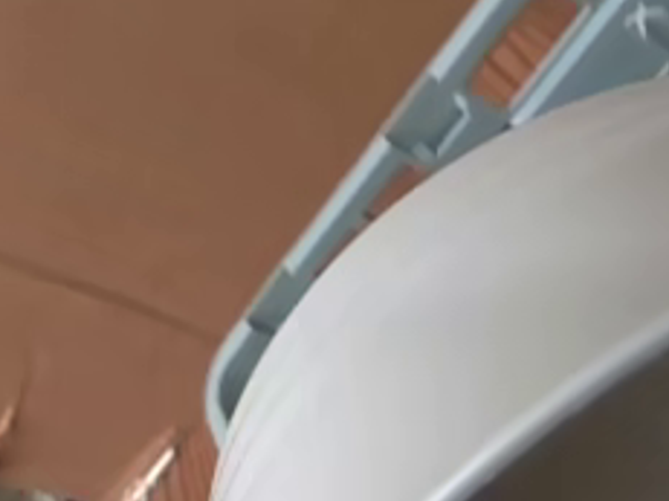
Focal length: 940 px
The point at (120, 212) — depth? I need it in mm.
462
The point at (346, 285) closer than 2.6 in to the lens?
nope
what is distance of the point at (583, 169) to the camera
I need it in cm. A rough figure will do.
8
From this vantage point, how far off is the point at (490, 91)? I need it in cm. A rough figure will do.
37
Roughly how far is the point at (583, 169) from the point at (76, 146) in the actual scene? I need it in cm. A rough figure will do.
38
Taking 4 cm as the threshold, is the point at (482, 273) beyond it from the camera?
yep
